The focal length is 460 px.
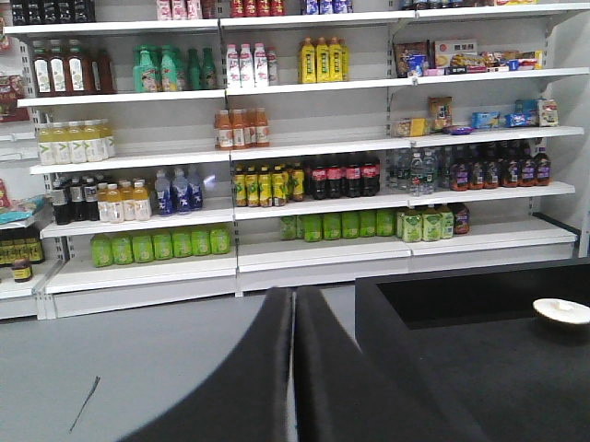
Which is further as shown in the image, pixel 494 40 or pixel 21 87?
pixel 494 40

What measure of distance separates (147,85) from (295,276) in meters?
1.154

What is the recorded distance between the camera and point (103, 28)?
2.004 metres

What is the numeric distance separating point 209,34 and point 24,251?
1481mm

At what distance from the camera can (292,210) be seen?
2.300 meters

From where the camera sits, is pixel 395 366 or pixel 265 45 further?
pixel 265 45

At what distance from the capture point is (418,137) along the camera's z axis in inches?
92.24

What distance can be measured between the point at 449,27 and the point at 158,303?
81.76 inches

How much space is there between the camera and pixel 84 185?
2228 millimetres

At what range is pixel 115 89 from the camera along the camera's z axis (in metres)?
2.314

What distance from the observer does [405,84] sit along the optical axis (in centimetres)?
224.9

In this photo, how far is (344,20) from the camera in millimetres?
2143

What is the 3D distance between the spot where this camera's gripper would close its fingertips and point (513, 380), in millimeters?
534

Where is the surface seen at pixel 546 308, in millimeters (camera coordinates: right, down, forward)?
(364, 146, 658)

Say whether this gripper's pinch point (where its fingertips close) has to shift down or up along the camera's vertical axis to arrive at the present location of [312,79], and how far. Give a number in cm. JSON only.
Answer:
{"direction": "up", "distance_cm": 65.0}

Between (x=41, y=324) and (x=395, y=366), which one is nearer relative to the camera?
(x=395, y=366)

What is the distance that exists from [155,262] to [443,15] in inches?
73.87

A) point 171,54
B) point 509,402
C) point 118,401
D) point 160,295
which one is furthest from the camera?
point 160,295

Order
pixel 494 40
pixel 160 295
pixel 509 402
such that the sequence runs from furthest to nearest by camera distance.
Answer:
1. pixel 494 40
2. pixel 160 295
3. pixel 509 402

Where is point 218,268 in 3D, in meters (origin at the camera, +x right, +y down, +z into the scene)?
(-0.365, 0.306, 2.277)

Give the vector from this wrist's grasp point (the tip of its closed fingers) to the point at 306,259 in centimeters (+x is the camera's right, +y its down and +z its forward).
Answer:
(7.3, 23.6, 220.2)

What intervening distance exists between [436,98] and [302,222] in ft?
3.286

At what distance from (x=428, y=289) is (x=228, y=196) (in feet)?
6.512

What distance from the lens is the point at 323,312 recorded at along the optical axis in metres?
0.101

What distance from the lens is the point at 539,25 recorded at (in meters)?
2.513

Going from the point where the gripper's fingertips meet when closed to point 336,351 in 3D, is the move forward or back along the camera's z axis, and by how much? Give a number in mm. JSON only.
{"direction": "back", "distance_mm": 35}

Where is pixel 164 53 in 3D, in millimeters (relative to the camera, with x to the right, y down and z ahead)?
(-576, -696, 2077)
